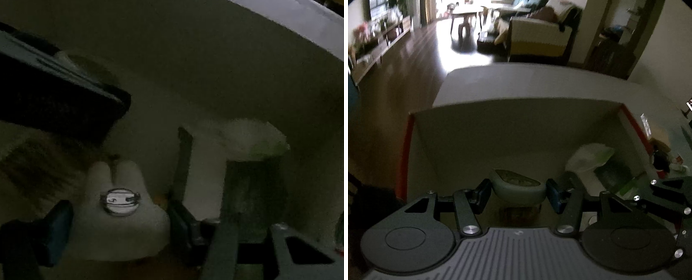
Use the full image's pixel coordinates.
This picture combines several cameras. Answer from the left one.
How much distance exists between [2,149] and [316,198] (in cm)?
22.7

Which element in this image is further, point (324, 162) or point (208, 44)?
point (208, 44)

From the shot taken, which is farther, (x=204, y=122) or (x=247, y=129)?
(x=204, y=122)

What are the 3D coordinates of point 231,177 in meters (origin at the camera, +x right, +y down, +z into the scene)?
(0.037, 0.023, 0.190)

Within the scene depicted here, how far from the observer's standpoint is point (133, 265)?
16.2 cm

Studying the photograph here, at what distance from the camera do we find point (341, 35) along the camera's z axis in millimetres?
365

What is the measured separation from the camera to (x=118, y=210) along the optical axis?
111 mm

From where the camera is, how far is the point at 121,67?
10.87 inches

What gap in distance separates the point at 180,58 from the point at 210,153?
0.292 feet

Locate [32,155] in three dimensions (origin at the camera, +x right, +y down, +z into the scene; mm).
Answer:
(-101, 11, 208)

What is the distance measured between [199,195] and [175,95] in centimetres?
11.5

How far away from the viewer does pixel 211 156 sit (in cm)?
19.4

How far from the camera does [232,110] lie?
10.09 inches

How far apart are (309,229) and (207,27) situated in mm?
148

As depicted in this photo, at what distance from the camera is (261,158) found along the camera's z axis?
0.638ft

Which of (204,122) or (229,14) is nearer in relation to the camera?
(229,14)

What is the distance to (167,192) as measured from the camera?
22.0cm
